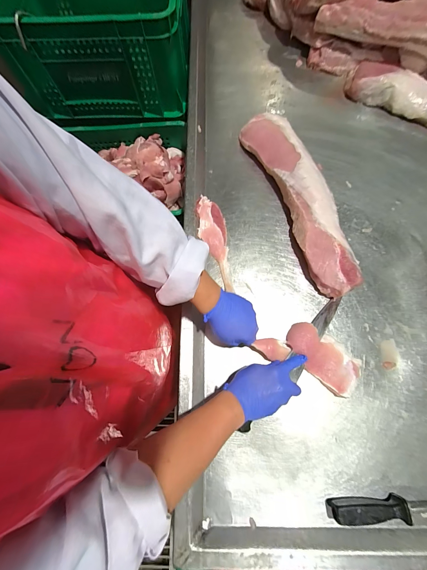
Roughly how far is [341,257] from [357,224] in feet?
0.517

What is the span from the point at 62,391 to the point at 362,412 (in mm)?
529

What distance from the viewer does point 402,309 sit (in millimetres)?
553

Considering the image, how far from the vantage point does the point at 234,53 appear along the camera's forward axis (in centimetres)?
85.5

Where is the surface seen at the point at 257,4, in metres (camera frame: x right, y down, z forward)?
(0.156, -0.983, 0.883)

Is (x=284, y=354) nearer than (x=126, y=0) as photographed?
Yes

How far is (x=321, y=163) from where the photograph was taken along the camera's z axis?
685 millimetres

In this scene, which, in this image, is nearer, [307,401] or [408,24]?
[307,401]

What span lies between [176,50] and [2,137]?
2.266 ft

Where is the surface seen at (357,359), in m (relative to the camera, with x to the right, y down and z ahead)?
(0.297, 0.154, 0.519)

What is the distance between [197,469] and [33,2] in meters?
1.298

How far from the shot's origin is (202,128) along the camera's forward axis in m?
0.703

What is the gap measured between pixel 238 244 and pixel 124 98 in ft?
1.940

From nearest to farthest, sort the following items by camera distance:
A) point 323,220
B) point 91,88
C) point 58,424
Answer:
point 58,424
point 323,220
point 91,88

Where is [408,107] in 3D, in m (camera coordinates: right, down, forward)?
(0.554, -0.504, 0.715)

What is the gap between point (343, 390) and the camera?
49.3cm

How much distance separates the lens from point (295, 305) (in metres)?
0.558

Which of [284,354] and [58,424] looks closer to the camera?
[58,424]

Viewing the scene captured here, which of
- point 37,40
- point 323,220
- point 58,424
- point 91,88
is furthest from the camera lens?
point 91,88

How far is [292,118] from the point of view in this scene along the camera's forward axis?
0.756 metres

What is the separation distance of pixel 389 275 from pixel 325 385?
29.6cm

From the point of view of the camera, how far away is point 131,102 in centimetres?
77.5

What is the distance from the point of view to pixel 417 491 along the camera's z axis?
0.443 metres
